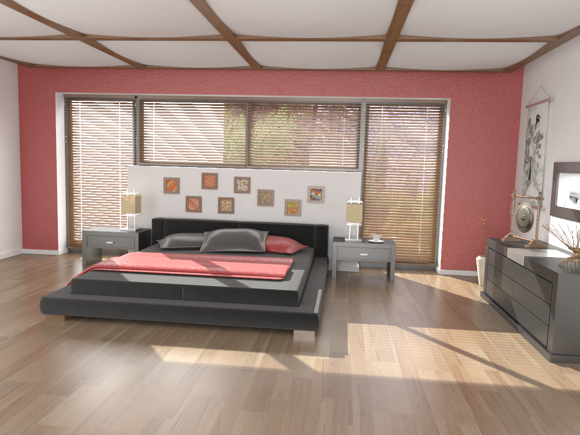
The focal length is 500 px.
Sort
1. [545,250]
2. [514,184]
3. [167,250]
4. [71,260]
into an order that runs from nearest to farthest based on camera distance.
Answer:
[545,250], [167,250], [514,184], [71,260]

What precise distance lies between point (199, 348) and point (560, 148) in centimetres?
374

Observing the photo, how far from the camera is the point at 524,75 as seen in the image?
227 inches

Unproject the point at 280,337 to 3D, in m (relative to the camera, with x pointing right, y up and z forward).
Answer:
(-0.07, -0.89, 3.72)

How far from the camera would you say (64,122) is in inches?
261

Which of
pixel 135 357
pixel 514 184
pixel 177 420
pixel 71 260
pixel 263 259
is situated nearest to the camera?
pixel 177 420

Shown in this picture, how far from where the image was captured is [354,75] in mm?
5977

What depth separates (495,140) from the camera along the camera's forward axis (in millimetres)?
5884

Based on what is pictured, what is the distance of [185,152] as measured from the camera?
6.53 meters

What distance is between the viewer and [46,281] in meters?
5.20

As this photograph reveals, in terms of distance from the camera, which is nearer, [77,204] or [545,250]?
[545,250]

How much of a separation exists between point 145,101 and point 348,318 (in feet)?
13.1

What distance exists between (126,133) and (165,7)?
3.26 meters

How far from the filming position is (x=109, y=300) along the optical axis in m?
3.89

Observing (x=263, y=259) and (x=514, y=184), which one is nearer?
(x=263, y=259)

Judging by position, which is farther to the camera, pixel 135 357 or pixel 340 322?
pixel 340 322

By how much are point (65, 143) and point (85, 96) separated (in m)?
0.69

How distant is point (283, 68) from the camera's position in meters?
5.76

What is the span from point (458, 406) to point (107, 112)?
5.63 metres

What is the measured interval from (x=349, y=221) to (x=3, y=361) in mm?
3704

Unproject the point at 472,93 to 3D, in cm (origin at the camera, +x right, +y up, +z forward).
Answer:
(213, 144, 586)

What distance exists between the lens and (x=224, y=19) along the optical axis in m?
3.84

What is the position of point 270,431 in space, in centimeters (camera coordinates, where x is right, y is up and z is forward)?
(-9, -103, 241)
